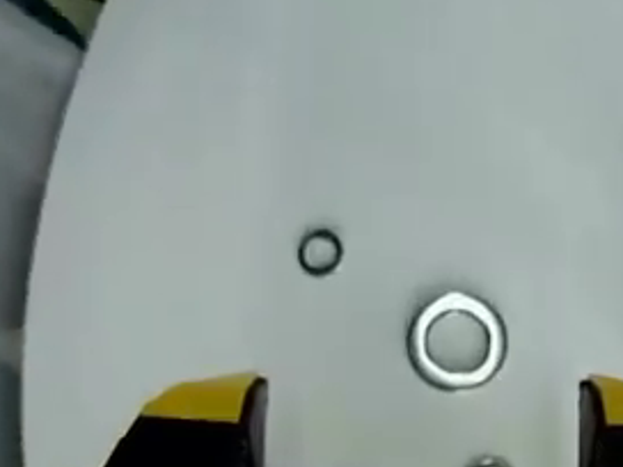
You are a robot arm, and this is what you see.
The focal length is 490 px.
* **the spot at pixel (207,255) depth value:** 0.20 m
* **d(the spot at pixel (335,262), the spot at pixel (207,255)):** 0.05 m
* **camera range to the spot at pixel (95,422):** 0.18 m
